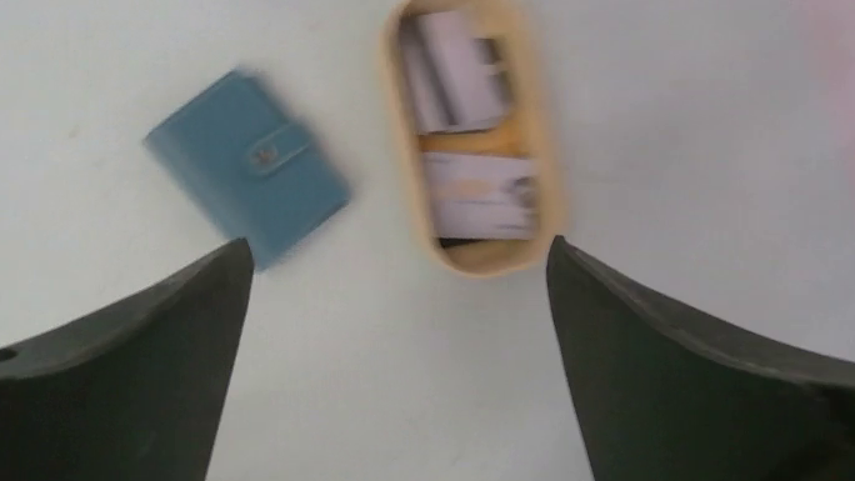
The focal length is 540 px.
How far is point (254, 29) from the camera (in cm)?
35.1
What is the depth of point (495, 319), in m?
0.396
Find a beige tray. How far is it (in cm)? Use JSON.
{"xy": [493, 257], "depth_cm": 36.9}
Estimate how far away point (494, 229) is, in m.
0.376
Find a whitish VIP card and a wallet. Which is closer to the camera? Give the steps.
Whitish VIP card: pixel (481, 186), depth ≈ 37.4 cm
Wallet: pixel (238, 153), depth ≈ 32.4 cm
Compare the depths: 32.4 < 37.4
Closer to the camera: wallet
